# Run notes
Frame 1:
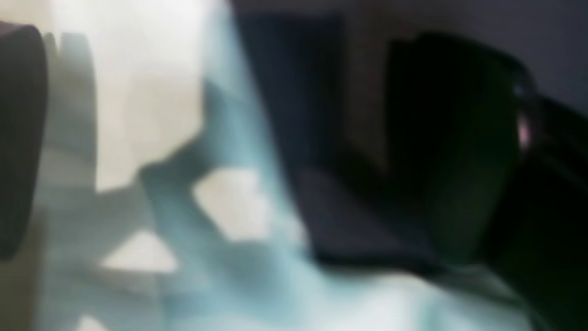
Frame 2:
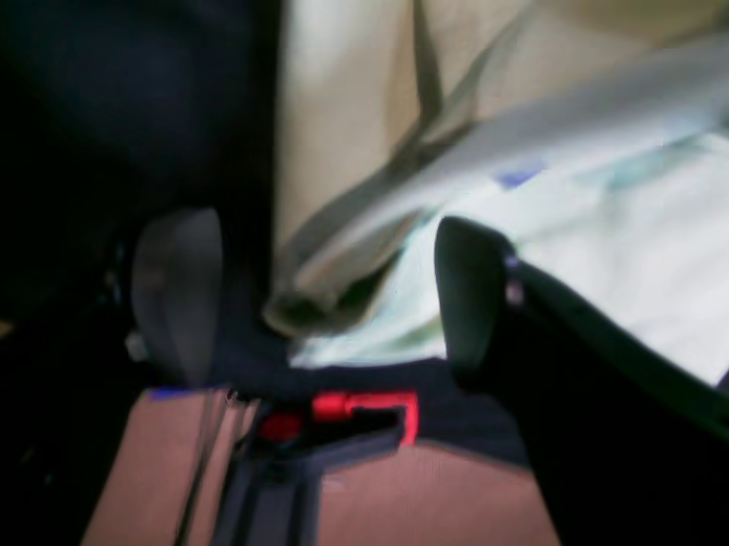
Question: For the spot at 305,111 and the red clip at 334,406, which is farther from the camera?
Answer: the red clip at 334,406

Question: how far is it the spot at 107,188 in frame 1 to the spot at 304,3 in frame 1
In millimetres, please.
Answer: 70 millimetres

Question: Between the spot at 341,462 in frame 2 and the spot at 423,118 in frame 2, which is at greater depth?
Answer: the spot at 341,462 in frame 2

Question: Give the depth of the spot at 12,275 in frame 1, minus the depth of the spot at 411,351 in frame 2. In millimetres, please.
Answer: -56 millimetres

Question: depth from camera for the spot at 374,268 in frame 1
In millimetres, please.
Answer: 150 millimetres

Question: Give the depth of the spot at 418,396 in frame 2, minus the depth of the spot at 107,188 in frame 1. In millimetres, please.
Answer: 86 millimetres

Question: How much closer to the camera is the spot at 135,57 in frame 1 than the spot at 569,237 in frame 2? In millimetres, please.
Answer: 38 millimetres

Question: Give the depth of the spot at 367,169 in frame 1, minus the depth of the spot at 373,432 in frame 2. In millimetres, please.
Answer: -66 millimetres

